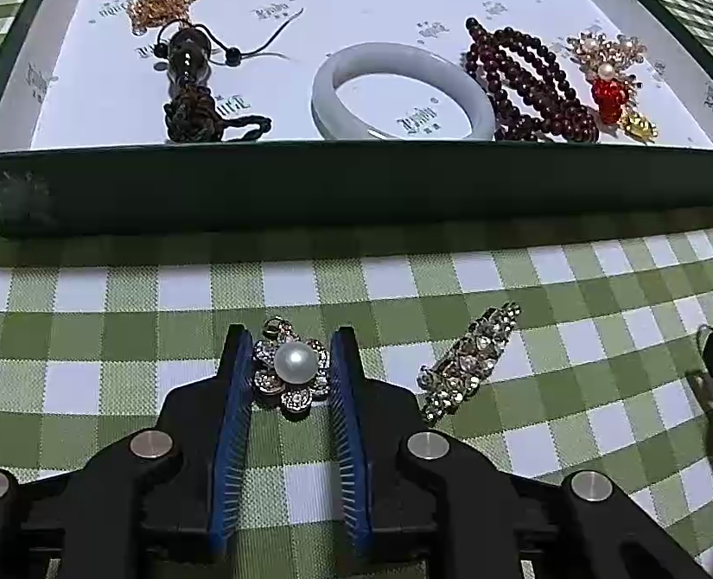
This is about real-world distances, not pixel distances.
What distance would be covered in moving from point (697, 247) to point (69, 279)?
232 millimetres

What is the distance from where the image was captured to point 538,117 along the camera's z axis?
206 millimetres

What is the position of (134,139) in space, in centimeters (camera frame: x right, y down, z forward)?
(-7.3, -4.9, 16.0)

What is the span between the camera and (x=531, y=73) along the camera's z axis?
212 millimetres

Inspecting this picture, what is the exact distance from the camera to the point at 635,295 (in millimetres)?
170

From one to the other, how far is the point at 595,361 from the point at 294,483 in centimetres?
9.6

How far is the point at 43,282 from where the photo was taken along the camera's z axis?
0.421ft

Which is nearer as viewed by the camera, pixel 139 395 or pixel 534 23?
pixel 139 395

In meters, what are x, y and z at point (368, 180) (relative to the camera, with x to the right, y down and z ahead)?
(0.003, -0.029, 0.141)

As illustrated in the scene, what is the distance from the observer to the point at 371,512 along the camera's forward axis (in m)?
0.072

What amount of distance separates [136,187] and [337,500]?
9.1 centimetres

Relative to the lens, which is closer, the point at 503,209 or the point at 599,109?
the point at 503,209

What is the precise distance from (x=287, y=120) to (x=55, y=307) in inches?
3.96

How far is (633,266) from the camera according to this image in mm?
178

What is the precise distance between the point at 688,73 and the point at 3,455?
34.9cm

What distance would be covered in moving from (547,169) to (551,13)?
0.186 metres

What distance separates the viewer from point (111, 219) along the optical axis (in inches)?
5.31

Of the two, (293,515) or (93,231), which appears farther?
(93,231)

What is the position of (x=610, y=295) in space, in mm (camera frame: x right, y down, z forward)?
(87, 5, 168)

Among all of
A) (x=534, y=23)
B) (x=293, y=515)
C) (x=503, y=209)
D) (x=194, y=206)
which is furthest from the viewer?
(x=534, y=23)

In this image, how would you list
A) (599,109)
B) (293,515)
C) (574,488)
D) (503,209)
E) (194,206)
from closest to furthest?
1. (574,488)
2. (293,515)
3. (194,206)
4. (503,209)
5. (599,109)

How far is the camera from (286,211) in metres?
0.147

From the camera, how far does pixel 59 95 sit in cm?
16.4
